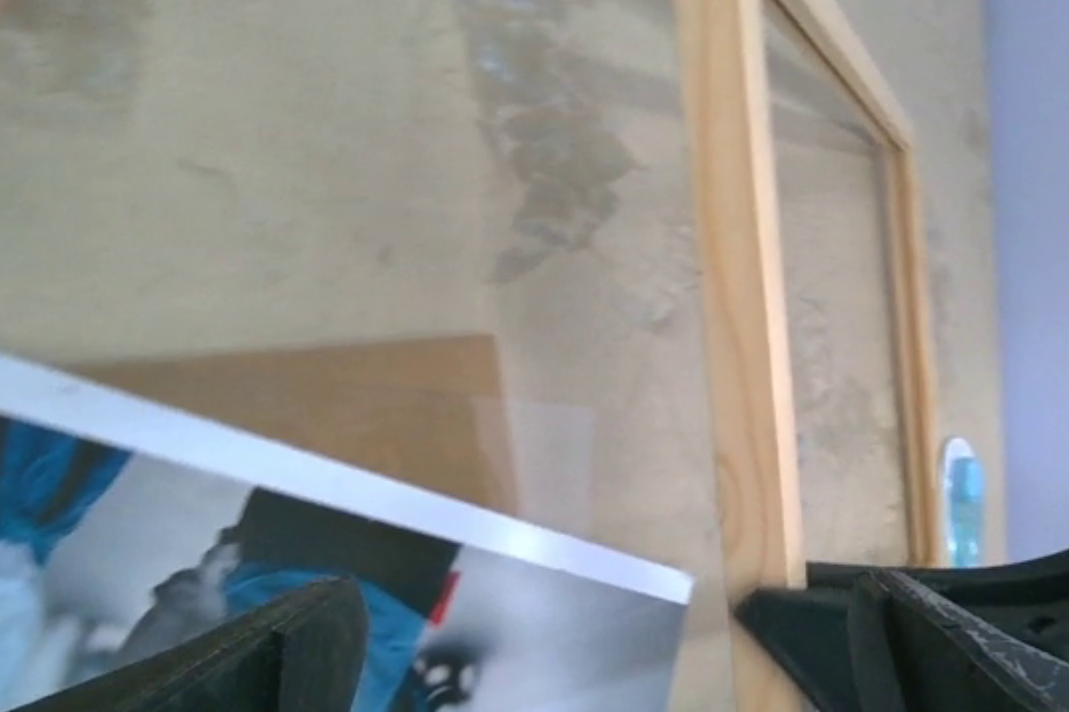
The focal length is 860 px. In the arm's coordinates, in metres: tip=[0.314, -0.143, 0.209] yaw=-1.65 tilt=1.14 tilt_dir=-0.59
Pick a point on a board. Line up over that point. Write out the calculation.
Board: pixel (334, 389)
Spot straight below the gripper: (200, 558)
Offset right in the image ≈ 0.043 m
Offset up in the image ≈ 0.061 m
Image right, in the arm's axes = (cos(yaw), sin(yaw)) = (cos(-1.65), sin(-1.65)) = (-0.079, -0.997)
Image up, in the arm's axes = (-sin(yaw), cos(yaw)) = (0.997, -0.079)
Move = offset right × image right + offset up × image up = 0.043 × (-0.079, -0.997) + 0.061 × (0.997, -0.079) = (0.057, -0.048) m
New position = tip + move = (0.314, -0.143) + (0.057, -0.048) = (0.371, -0.191) m
Length of the move = √(0.057² + (-0.048)²) = 0.075 m
Lined up to begin with (within 0.02 m)? 0.075 ≥ 0.02, so no
